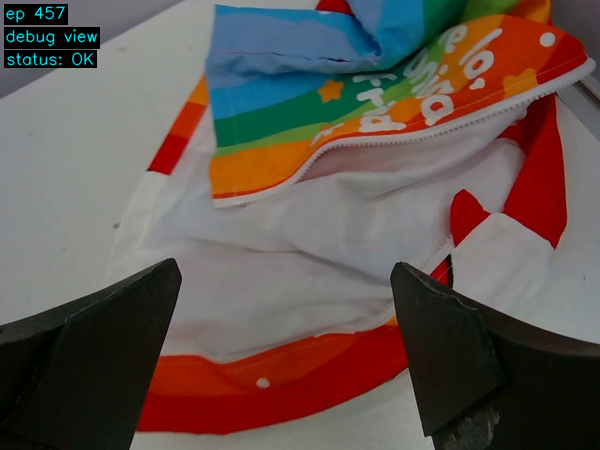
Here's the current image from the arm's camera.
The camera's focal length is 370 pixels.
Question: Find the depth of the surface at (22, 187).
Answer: around 14.4 in

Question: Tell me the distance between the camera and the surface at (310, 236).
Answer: around 10.0 in

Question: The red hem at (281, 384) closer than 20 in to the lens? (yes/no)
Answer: yes

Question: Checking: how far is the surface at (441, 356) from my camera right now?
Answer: around 4.0 in

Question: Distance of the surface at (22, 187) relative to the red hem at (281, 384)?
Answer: around 12.9 in

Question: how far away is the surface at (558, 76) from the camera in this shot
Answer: around 8.9 in

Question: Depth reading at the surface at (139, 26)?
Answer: around 15.9 in

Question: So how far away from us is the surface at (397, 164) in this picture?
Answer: around 10.1 in

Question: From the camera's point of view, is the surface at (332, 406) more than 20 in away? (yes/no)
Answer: no

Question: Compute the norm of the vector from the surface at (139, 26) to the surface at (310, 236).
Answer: around 13.1 in

